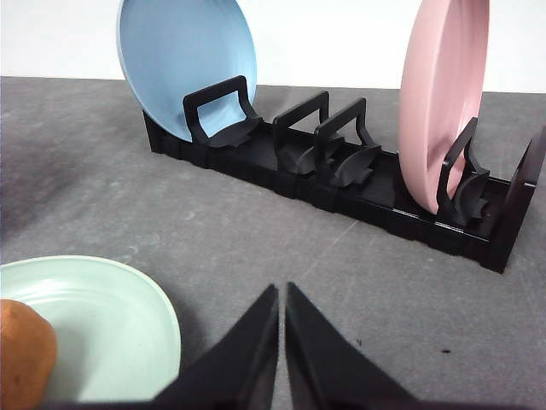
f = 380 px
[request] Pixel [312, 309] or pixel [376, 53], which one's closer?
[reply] Pixel [312, 309].
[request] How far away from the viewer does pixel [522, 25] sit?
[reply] 60.2 cm.
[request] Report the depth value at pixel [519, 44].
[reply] 61.8 cm.
